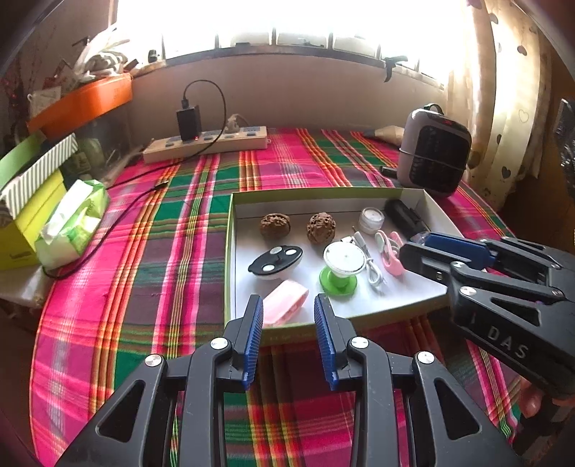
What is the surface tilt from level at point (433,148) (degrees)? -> 84 degrees
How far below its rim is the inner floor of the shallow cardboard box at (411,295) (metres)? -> 0.035 m
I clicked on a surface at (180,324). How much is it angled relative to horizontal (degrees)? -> 0 degrees
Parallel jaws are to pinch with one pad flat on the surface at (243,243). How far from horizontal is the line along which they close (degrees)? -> 89 degrees
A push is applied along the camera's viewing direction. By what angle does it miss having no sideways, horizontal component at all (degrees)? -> 46 degrees
